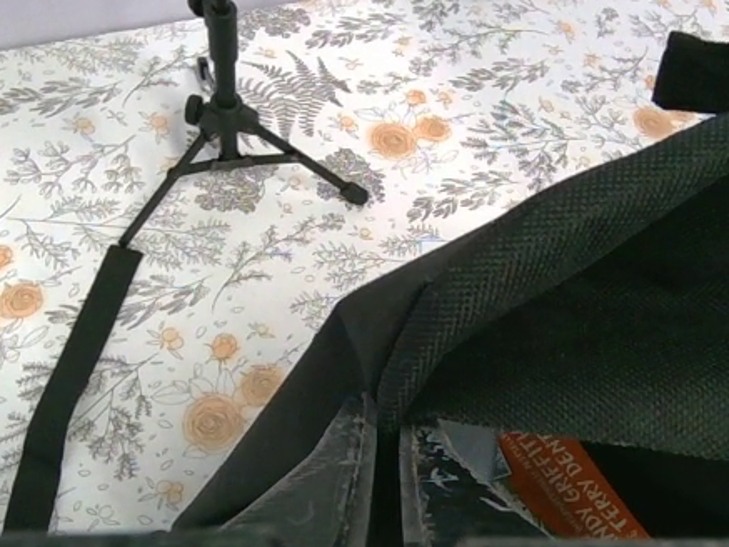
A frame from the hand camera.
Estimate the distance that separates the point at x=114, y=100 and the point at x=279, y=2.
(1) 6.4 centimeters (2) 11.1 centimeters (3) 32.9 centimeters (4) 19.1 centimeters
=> 4
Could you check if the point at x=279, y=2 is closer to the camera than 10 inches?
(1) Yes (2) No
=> 2
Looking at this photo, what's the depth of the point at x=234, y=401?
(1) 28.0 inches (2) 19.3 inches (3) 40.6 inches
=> 2
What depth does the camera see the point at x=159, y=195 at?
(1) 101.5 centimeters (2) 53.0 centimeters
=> 2
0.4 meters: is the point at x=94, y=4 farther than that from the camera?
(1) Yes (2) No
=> 1
